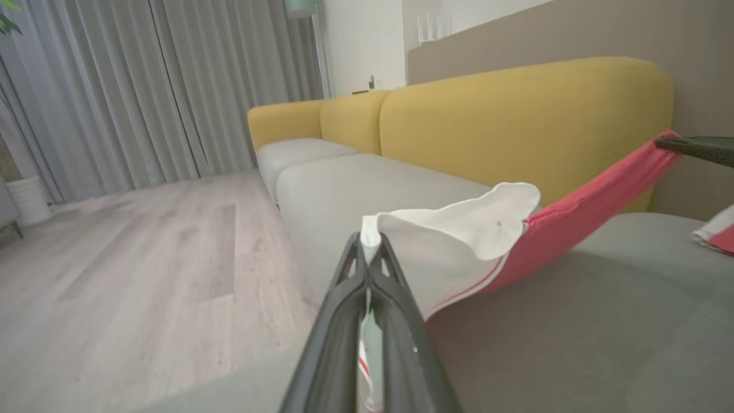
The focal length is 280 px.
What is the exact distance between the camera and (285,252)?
1.311 meters

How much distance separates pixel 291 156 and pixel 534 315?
155.3 cm

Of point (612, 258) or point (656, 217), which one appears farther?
point (656, 217)

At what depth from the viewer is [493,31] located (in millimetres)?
1123

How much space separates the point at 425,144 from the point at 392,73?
95.0cm

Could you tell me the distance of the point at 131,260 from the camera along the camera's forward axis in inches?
53.86

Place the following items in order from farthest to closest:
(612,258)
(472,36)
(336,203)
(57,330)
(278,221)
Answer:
(278,221), (472,36), (57,330), (336,203), (612,258)

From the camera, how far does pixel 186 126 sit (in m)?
2.906

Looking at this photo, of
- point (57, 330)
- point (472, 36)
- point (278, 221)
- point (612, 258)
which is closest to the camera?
point (612, 258)

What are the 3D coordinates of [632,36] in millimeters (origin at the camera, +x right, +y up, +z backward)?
(736, 504, -725)

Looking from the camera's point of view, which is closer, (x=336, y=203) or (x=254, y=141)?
(x=336, y=203)

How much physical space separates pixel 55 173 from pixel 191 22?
6.496 ft

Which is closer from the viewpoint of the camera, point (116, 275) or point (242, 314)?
point (242, 314)

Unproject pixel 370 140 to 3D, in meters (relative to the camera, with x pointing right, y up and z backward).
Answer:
(0.024, 0.461, -1.658)

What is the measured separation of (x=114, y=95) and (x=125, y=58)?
0.364 meters

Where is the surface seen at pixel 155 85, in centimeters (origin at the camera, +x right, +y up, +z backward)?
(-207.8, 132.1, -268.8)

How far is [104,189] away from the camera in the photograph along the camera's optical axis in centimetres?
277.2

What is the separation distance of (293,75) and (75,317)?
116.65 inches

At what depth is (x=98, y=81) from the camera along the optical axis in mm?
2526

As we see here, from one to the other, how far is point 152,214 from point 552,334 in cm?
247.9

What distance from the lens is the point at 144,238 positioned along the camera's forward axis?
1.612m

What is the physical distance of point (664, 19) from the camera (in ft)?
2.138

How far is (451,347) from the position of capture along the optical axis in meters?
0.288
